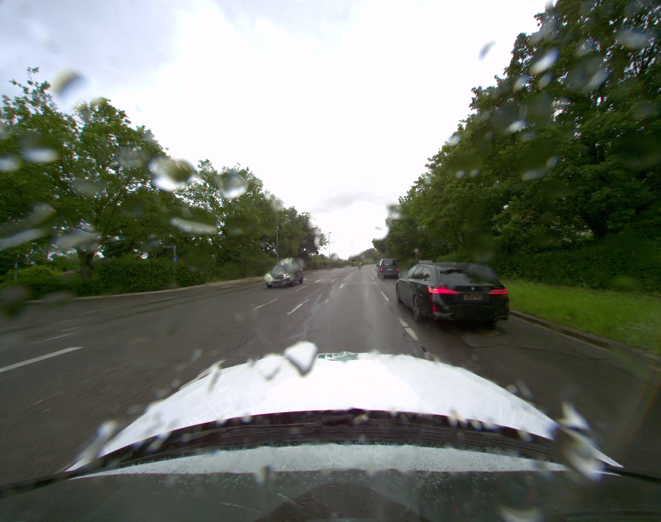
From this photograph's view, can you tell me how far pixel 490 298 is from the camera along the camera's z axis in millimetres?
4902

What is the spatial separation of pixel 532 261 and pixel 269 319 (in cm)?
1389

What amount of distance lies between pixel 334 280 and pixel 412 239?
1936 cm

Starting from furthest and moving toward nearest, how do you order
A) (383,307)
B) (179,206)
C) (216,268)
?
(216,268) > (179,206) > (383,307)

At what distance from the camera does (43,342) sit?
519cm

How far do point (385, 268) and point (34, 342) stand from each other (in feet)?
66.2

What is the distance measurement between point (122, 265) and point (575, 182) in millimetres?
25598

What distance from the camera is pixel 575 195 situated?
8.22 metres

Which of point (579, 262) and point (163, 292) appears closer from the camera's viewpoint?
point (579, 262)

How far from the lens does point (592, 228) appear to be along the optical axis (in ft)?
37.8

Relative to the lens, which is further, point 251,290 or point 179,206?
point 179,206

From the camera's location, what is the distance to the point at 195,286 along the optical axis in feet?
66.5

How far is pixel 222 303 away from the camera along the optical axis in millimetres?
9766

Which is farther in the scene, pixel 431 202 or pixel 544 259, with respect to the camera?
pixel 431 202

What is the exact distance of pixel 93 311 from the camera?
9514 mm

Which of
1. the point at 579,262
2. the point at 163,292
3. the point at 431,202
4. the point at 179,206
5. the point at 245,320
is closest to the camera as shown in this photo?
the point at 245,320

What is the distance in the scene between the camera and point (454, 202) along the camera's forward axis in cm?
1434

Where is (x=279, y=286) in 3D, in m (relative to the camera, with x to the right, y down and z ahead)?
(-3.57, 1.68, 15.90)

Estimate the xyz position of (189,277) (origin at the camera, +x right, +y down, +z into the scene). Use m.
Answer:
(-11.98, 1.48, 20.31)

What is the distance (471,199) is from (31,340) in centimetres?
1751

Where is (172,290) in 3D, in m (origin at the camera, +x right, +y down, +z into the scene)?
(-11.87, 2.25, 18.05)

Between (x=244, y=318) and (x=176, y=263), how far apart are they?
665 inches

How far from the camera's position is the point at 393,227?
1491 inches
